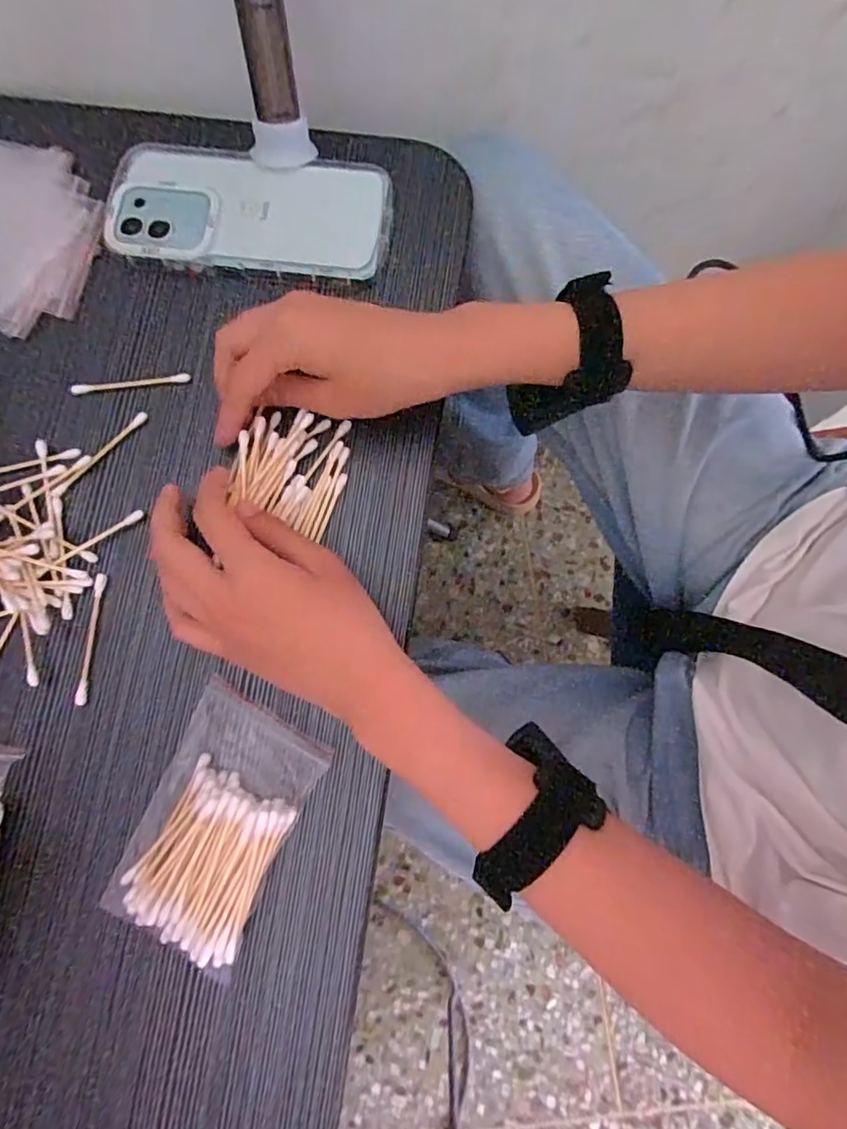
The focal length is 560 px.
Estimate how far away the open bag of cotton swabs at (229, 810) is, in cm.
28.1
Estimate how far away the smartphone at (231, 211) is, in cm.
34.3
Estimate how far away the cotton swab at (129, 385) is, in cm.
33.2
